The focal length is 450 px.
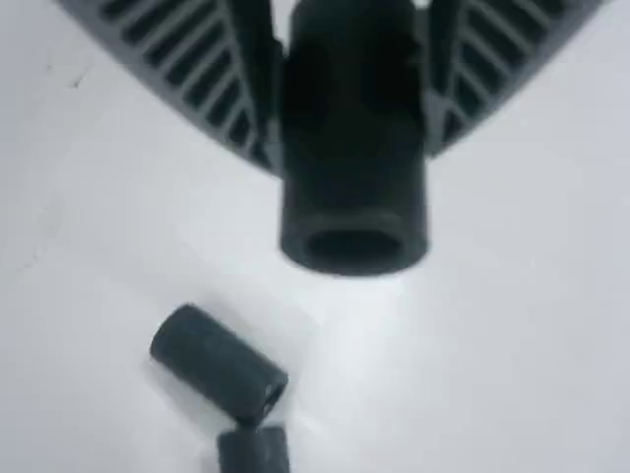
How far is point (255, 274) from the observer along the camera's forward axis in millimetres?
263

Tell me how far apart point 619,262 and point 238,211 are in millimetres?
215

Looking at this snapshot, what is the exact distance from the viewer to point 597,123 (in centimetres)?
23.8

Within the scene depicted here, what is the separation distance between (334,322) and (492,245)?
0.330 ft

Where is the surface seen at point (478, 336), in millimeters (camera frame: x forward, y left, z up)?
(262, -99, -62)

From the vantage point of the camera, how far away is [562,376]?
25.9cm

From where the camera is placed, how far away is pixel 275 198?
0.25 metres

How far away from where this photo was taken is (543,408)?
0.861 feet

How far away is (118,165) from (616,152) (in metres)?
0.27

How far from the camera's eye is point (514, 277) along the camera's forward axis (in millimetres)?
254

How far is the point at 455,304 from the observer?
0.852ft

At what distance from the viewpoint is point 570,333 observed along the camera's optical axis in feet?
0.84

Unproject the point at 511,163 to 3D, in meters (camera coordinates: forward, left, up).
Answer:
(0.245, -0.110, 0.036)

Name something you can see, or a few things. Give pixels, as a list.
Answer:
- sleeve [353,197]

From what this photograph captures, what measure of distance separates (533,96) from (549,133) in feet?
0.07
